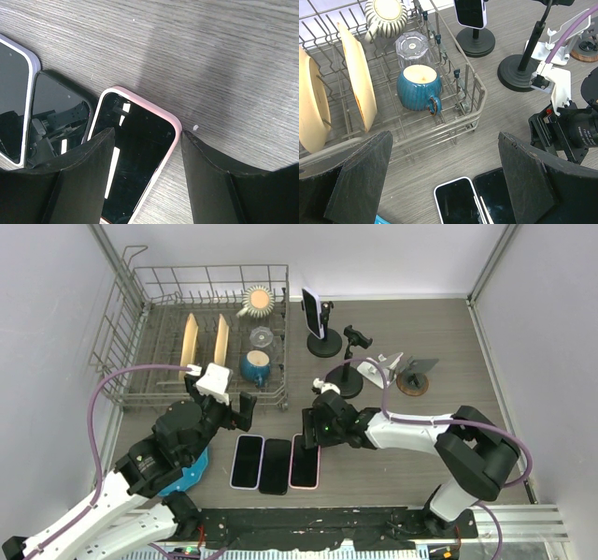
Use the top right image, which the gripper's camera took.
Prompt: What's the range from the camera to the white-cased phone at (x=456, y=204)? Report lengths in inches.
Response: In this image, the depth of the white-cased phone at (x=456, y=204) is roughly 13.9 in.

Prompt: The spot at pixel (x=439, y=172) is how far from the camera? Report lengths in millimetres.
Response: From where the picture was taken, the spot at pixel (x=439, y=172) is about 392 mm away.

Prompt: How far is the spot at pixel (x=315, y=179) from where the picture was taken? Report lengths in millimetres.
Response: The distance from the camera to the spot at pixel (x=315, y=179) is 62 mm.

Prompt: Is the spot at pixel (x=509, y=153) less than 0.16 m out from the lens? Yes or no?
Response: yes

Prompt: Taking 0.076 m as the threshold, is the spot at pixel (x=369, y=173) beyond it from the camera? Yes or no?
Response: yes

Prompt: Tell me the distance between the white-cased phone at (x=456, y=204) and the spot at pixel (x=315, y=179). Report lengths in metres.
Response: The segment joining the white-cased phone at (x=456, y=204) and the spot at pixel (x=315, y=179) has a length of 0.331 m.

